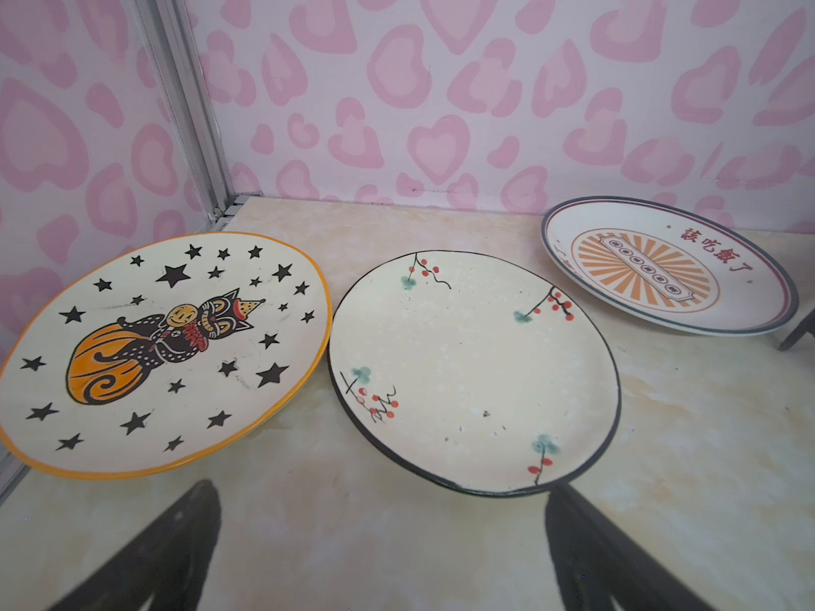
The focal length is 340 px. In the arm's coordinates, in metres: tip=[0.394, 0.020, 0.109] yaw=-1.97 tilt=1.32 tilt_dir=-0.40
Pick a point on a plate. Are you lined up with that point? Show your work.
Plate: pixel (179, 342)
Going straight down, the gripper lands at: (371, 596)
Gap right in the picture ≈ -0.147 m
Gap up in the picture ≈ 0.142 m
Picture right, in the arm's axes = (cos(yaw), sin(yaw)) = (cos(-1.97), sin(-1.97)) = (-0.389, -0.921)
Picture up, in the arm's axes = (-sin(yaw), cos(yaw)) = (0.921, -0.389)
Move = gap right × picture right + gap up × picture up = -0.147 × (-0.389, -0.921) + 0.142 × (0.921, -0.389) = (0.188, 0.080) m
New position = tip + move = (0.394, 0.020) + (0.188, 0.080) = (0.582, 0.100) m
Distance to move = √(0.188² + 0.080²) = 0.204 m
Lined up (within 0.02 m)? 0.204 ≥ 0.02, so no
